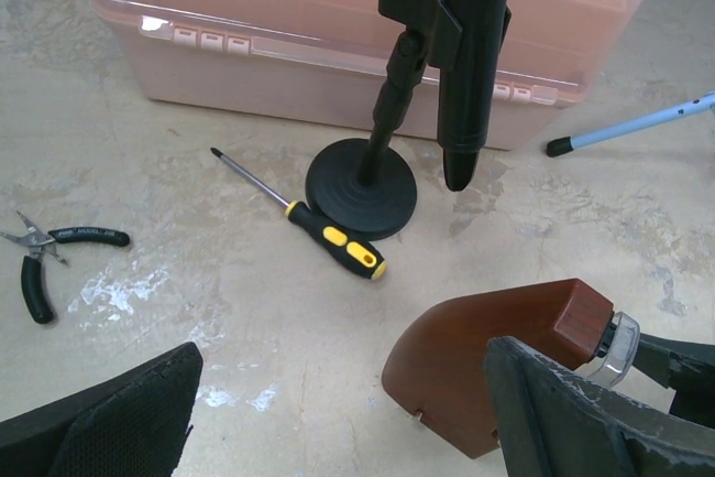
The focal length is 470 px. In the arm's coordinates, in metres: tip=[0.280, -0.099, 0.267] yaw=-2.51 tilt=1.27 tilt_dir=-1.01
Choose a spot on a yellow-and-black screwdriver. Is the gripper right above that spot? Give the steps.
Yellow-and-black screwdriver: at (352, 251)
Going straight down, the gripper lands at: (297, 430)
Gap right in the image ≈ 0.035 m
Gap up in the image ≈ 0.145 m
Image right, in the arm's axes = (cos(yaw), sin(yaw)) = (cos(-2.51), sin(-2.51)) = (-0.807, -0.590)
Image up, in the arm's axes = (-sin(yaw), cos(yaw)) = (0.590, -0.807)
Move = gap right × image right + gap up × image up = 0.035 × (-0.807, -0.590) + 0.145 × (0.590, -0.807) = (0.057, -0.138) m
Goal = tip + move = (0.280, -0.099) + (0.057, -0.138) = (0.337, -0.237) m
Length of the move = √(0.057² + (-0.138)²) = 0.149 m
Lined up (within 0.02 m)? 0.149 ≥ 0.02, so no
